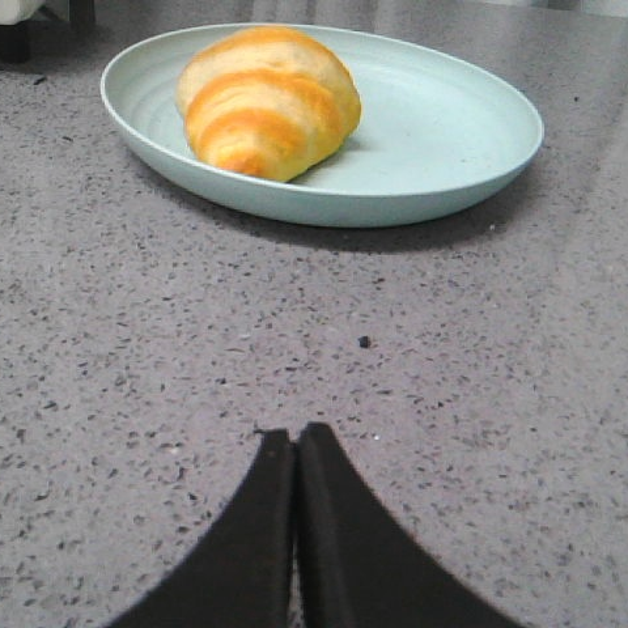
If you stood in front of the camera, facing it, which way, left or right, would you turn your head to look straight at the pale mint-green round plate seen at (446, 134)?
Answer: left
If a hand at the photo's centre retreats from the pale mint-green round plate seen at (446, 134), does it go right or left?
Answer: left
